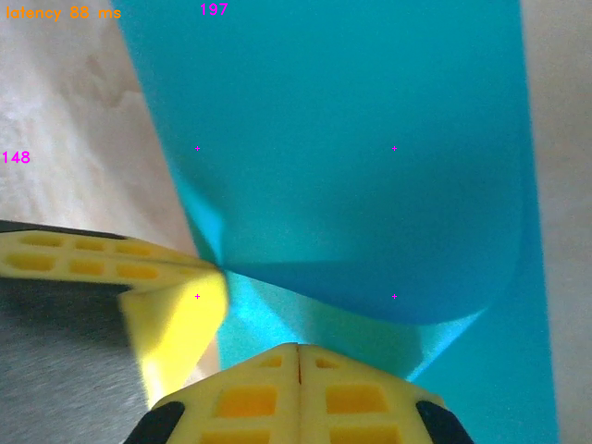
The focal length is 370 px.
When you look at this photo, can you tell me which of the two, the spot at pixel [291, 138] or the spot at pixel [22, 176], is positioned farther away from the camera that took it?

The spot at pixel [22, 176], by depth.

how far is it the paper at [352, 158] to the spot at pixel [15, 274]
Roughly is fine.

My estimate is 8 cm.

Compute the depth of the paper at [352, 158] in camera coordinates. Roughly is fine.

It's about 8 cm away.

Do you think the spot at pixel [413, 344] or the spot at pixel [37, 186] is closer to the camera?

The closer one is the spot at pixel [413, 344].

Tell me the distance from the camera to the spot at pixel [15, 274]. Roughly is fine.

Close to 8 cm.

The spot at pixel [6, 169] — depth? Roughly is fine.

I'd say 27 cm.

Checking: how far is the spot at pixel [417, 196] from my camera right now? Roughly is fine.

Looks like 7 cm.

